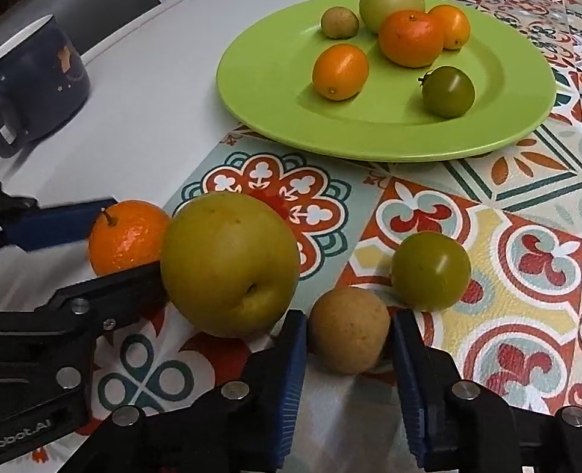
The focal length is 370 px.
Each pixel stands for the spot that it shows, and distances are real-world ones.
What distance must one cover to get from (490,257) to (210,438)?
0.127 meters

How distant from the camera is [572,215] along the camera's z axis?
5.56 inches

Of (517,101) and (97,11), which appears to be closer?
(517,101)

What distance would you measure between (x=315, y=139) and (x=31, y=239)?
0.137 meters

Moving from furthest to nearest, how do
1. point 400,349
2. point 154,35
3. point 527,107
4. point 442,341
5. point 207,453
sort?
point 154,35 > point 527,107 > point 442,341 > point 400,349 > point 207,453

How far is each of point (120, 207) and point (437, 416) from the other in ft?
0.445

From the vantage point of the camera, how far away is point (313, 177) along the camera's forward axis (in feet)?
0.593

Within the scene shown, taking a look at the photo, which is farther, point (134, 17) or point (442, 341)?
point (134, 17)

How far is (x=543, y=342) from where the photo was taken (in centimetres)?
11.4

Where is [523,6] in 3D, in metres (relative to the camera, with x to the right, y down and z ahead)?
(0.245, -0.255, 0.290)

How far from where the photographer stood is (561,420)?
5.8 centimetres

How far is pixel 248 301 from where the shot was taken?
116 millimetres

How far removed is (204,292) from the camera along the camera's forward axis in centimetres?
10.9

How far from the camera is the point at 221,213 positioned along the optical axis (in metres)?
0.112

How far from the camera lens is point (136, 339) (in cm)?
14.7

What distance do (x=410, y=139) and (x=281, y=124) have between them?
64 mm

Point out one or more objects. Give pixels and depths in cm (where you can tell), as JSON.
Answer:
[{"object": "green tomato", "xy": [431, 270], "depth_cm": 11.8}, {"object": "large yellow-green pear", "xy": [230, 264], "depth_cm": 10.8}, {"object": "dark blue mug", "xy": [37, 76]}, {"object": "small brown fruit", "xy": [350, 330], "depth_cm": 11.1}, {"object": "green plate", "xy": [272, 88], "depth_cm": 21.4}]

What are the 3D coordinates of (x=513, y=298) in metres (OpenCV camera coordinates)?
(0.087, 0.026, 0.127)
